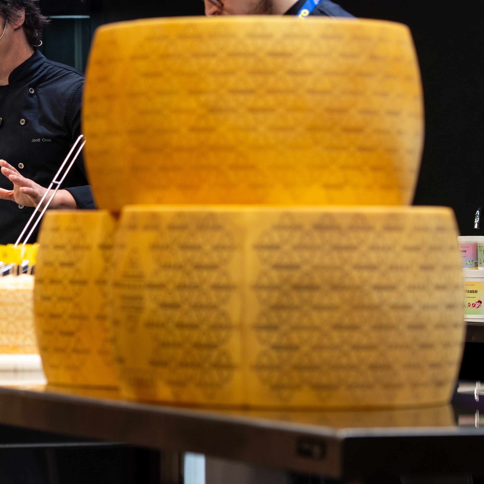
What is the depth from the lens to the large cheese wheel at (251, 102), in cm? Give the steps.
Edges: (82, 115), (422, 108)
Real span across the view ≈ 38.3 cm
Span in the image = √((422 - 82)² + (115 - 108)²) = 340 px
Focal length ≈ 2870 px
Distance = focal length × real span / span in the image = 2870 × 38.3 / 340 = 323.3 cm
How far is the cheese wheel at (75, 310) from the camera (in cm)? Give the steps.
Edges: (75, 210), (76, 387)
Real span across the view ≈ 20.6 cm
Span in the image = √((76 - 75)² + (387 - 210)²) = 177 px
Distance = focal length × real span / span in the image = 2870 × 20.6 / 177 = 334.0 cm
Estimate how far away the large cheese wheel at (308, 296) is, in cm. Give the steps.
Edges: (108, 307), (463, 307)
Real span across the view ≈ 38.7 cm
Span in the image = 463 - 108 = 355 px
Distance = focal length × real span / span in the image = 2870 × 38.7 / 355 = 312.9 cm
